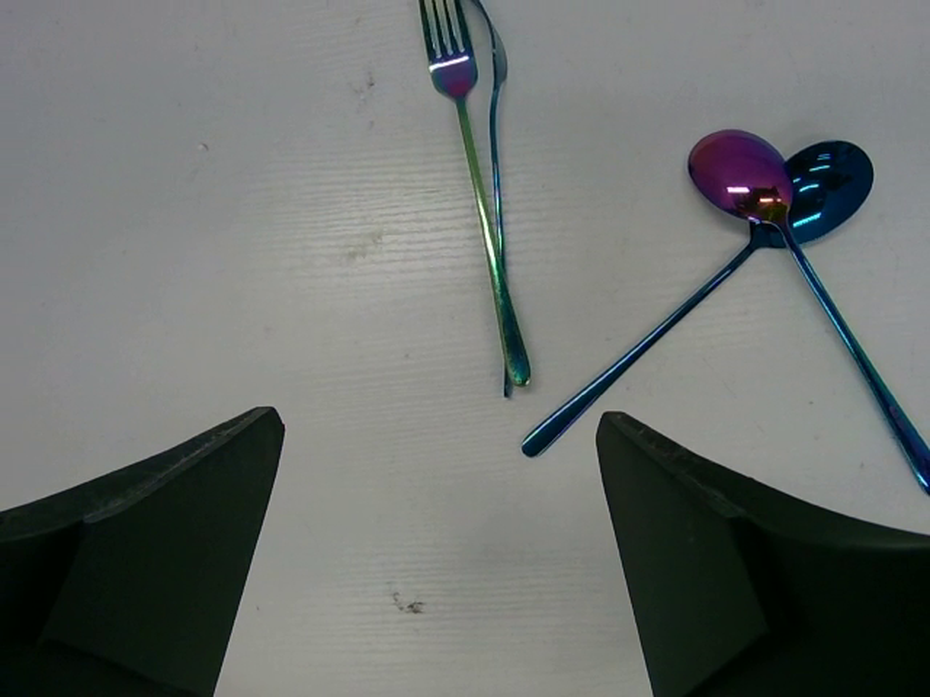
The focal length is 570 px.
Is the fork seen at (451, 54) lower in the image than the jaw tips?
No
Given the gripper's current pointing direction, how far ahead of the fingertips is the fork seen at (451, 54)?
217 mm
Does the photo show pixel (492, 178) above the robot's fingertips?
Yes
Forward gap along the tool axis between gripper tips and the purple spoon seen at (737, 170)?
155 mm
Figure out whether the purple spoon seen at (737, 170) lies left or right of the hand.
Right
